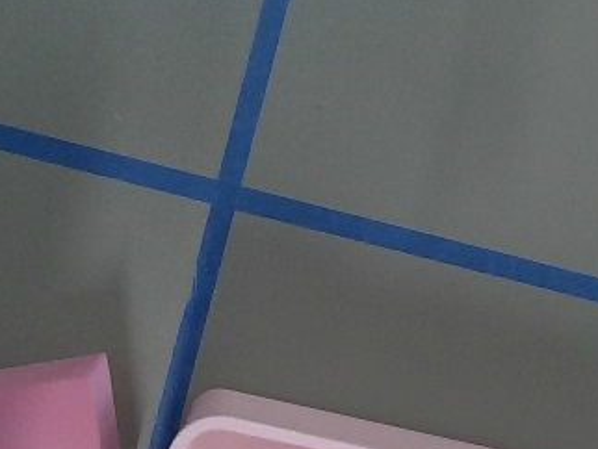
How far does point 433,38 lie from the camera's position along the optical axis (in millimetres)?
361

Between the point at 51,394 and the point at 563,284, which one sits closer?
the point at 51,394

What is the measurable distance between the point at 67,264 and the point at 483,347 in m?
0.176

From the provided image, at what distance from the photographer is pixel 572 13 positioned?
0.370 m

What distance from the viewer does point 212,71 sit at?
0.348 metres

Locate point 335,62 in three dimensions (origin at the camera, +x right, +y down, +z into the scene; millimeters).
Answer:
(14, -66, 355)

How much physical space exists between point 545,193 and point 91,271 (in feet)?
0.624

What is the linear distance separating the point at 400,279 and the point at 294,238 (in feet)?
0.155

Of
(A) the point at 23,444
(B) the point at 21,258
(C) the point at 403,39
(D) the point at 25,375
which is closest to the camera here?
(A) the point at 23,444

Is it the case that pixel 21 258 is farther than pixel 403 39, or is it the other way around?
pixel 403 39

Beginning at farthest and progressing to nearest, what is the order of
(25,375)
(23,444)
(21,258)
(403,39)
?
(403,39) > (21,258) > (25,375) > (23,444)

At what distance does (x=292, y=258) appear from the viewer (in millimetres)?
352

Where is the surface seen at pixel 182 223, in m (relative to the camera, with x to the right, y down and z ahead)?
(-0.047, 0.000, 0.346)

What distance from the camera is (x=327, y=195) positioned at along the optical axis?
1.164 feet

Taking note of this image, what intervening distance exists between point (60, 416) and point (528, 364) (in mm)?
197

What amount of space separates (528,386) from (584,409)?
0.026 m

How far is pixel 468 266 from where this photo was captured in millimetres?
363

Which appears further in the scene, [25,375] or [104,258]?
[104,258]

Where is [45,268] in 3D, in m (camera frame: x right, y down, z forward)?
(-0.102, 0.017, 0.338)

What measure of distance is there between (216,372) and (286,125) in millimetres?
105

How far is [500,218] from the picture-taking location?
0.365m

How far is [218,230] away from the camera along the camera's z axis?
13.71 inches

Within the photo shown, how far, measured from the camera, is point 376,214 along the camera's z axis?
1.173 ft
